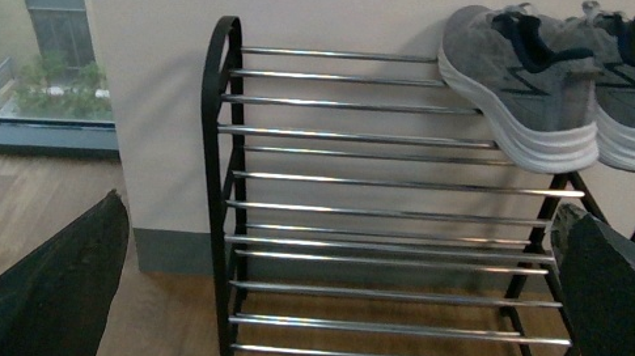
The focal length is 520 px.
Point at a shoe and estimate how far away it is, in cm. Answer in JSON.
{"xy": [532, 90], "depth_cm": 45.2}
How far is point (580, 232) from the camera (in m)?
0.089
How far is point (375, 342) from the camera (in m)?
0.829
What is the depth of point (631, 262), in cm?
7.9
